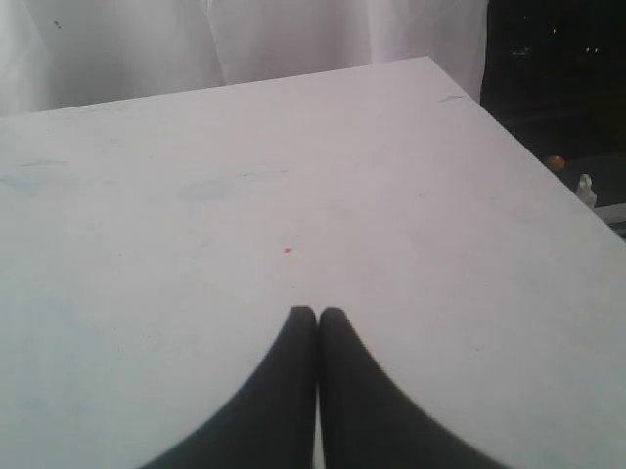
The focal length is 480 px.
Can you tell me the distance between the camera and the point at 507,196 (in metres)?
0.39

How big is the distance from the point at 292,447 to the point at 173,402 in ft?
0.74

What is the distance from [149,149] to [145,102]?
129 millimetres

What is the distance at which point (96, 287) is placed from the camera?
0.34 metres

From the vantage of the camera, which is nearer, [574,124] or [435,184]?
[435,184]

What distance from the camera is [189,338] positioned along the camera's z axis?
0.29 meters

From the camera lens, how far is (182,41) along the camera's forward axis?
682 mm

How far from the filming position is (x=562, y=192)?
38.3cm

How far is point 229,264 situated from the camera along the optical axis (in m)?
0.35

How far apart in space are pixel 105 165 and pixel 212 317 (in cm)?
25.9

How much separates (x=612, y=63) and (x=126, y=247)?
208.9 centimetres

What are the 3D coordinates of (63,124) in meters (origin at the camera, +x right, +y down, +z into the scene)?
(-0.295, -0.106, 0.577)

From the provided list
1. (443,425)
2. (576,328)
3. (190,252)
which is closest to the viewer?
(443,425)

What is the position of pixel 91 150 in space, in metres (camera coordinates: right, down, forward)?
(-0.234, -0.067, 0.516)

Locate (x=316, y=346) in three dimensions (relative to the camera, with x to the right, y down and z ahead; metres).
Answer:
(0.001, 0.027, 0.099)

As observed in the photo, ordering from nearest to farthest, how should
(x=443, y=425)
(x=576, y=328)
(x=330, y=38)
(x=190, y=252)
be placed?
(x=443, y=425) → (x=576, y=328) → (x=190, y=252) → (x=330, y=38)

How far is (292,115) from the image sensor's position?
537 millimetres

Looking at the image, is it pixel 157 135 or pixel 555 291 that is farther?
pixel 157 135

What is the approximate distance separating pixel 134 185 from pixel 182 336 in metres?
0.21

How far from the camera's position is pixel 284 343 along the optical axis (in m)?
0.09

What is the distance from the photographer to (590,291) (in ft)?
1.00

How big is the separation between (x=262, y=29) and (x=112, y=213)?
0.37 metres

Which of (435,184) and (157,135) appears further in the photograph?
(157,135)
